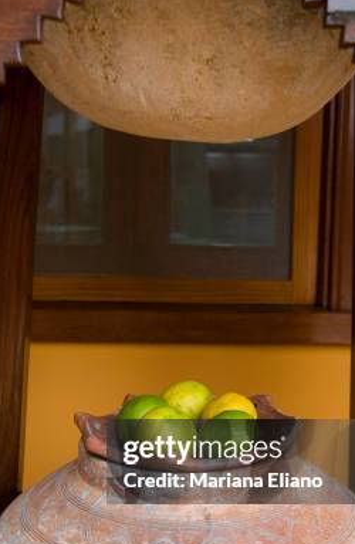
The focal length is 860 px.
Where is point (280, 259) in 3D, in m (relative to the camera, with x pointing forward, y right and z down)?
(1.81, 0.22, -0.03)

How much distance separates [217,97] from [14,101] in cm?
46

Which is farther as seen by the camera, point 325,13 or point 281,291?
point 281,291

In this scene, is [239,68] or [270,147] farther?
[270,147]

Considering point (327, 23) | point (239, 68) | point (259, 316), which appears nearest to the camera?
point (327, 23)

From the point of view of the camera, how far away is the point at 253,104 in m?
0.88

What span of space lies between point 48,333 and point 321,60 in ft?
3.37

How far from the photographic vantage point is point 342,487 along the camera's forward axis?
1.03 meters

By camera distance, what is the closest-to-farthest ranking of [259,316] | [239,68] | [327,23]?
[327,23] → [239,68] → [259,316]

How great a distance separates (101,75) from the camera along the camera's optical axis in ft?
2.85

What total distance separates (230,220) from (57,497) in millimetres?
960

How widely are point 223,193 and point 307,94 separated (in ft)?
2.96

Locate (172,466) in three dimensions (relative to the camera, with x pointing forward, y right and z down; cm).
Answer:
(88, -1, 20)

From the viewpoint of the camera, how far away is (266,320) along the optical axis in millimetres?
1726

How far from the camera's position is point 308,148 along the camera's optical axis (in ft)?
5.78

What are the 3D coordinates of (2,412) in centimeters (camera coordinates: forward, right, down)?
(129, -27, 21)

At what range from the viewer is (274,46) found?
829 mm

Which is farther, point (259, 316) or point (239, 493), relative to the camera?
point (259, 316)

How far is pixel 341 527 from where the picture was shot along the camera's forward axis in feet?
3.06

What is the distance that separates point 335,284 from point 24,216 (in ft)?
2.41

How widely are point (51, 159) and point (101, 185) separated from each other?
12 cm

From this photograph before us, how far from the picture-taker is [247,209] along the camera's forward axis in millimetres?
1798

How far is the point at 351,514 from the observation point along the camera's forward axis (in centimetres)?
97
